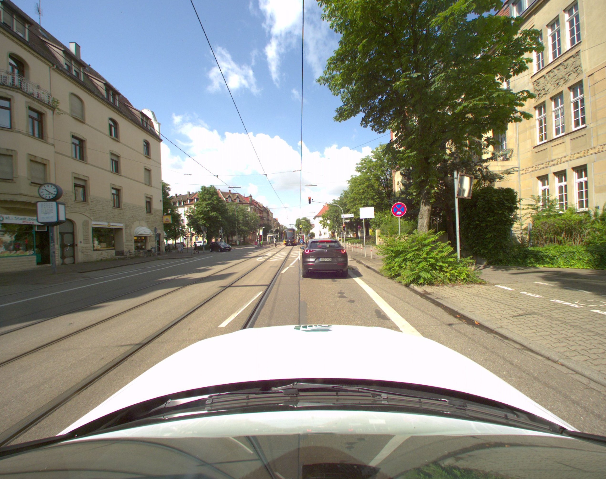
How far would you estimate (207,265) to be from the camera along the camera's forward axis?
15789 millimetres

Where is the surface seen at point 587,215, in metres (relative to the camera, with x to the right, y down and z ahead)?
(13.64, -1.12, 10.66)

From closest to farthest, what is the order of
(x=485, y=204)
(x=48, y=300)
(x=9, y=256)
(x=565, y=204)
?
(x=48, y=300), (x=485, y=204), (x=565, y=204), (x=9, y=256)

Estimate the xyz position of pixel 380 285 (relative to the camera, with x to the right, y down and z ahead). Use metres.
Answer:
(2.49, 1.44, 7.32)

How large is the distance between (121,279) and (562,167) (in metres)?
22.8

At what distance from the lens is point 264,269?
11.7 meters

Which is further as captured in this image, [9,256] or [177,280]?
[9,256]

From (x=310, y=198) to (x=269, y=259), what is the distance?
12.9 metres

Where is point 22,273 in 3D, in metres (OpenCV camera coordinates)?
(-16.44, 1.99, 14.15)

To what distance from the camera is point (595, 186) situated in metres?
10.4

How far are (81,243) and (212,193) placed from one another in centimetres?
3144

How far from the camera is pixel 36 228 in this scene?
54.4 ft

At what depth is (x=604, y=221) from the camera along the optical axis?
9874 millimetres

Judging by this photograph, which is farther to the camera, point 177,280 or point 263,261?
point 263,261

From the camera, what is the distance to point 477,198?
9.25 meters

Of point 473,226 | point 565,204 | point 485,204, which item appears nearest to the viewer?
point 485,204

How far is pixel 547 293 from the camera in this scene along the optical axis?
16.8 feet

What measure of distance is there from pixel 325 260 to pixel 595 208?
13.0 meters

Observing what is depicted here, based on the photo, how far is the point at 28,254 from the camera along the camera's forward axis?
629 inches

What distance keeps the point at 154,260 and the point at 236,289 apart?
19.8 m

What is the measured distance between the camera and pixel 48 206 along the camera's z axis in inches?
527

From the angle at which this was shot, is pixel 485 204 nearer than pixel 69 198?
Yes

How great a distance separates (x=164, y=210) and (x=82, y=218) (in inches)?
696
